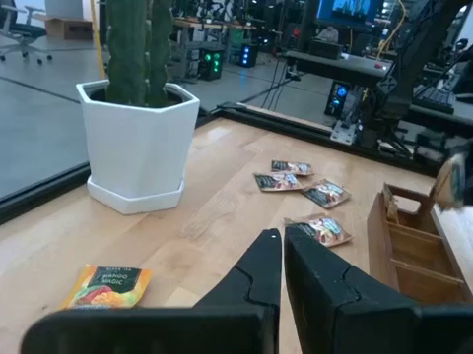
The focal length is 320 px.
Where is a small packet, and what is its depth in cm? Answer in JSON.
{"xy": [274, 182], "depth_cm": 53.9}
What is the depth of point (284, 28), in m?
3.928
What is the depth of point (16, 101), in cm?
265.4
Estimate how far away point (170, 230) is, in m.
0.381
